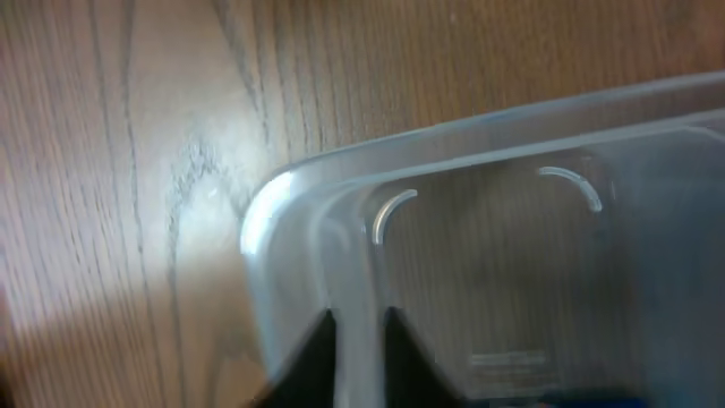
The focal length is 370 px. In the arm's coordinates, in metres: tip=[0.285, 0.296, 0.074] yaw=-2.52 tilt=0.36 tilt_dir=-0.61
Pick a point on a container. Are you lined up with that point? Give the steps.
Container: at (519, 221)
Going straight down, the gripper lands at: (381, 259)
Error right in the image ≈ 0.062 m
Error up in the image ≈ 0.021 m
Image right, in the arm's axes = (cos(yaw), sin(yaw)) = (cos(-2.52), sin(-2.52)) = (-0.813, -0.582)
Image up, in the arm's axes = (-sin(yaw), cos(yaw)) = (0.582, -0.813)
Move = error right · image right + error up · image up = 0.062 · (-0.813, -0.582) + 0.021 · (0.582, -0.813) = (-0.038, -0.053) m
Target = tip + move = (0.285, 0.296) + (-0.038, -0.053) = (0.247, 0.243) m
Distance to move = √((-0.038)² + (-0.053)²) = 0.065 m
Lined up (within 0.02 m)? 0.065 ≥ 0.02, so no
